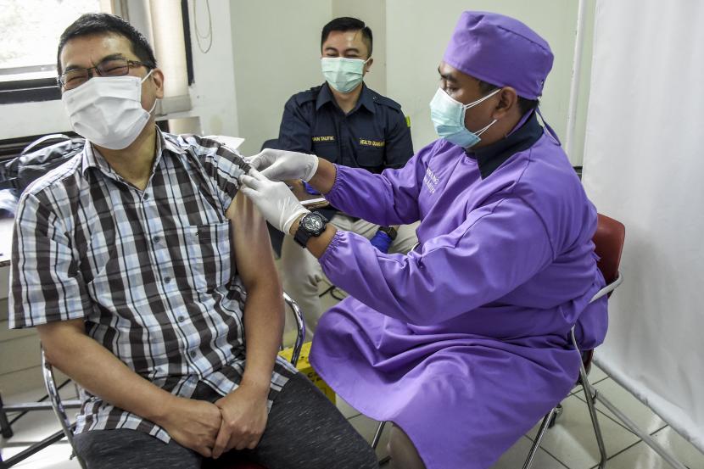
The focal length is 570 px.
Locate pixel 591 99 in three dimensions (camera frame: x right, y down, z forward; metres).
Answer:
(0.82, -0.46, 1.95)

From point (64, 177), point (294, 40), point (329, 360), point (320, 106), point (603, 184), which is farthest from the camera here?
point (294, 40)

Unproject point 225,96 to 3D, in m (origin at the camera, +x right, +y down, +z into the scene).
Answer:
(-0.72, -0.78, 3.22)

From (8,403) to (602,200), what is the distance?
248 cm

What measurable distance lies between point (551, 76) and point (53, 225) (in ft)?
12.0

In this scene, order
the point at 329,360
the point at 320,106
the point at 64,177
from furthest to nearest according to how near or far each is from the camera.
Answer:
the point at 320,106 → the point at 329,360 → the point at 64,177

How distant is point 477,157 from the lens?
156 centimetres

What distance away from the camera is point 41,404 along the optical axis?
7.45 ft

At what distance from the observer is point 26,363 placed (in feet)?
8.54

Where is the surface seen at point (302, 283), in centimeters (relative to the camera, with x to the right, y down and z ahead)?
(-23, 23, 261)

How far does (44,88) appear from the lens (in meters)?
2.72

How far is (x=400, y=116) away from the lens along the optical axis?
290cm

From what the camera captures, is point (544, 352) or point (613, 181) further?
point (613, 181)

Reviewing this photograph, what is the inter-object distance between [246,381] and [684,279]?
4.25 ft

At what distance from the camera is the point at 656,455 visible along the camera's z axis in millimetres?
2031

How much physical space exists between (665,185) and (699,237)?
184mm

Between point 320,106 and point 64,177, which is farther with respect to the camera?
point 320,106

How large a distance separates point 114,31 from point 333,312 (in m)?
0.97

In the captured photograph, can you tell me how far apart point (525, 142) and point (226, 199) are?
0.80 metres

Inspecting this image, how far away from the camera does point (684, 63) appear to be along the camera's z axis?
5.27 ft

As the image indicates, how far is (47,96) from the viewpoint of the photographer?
272 cm

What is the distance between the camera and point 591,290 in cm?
162

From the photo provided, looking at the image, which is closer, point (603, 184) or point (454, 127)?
point (454, 127)
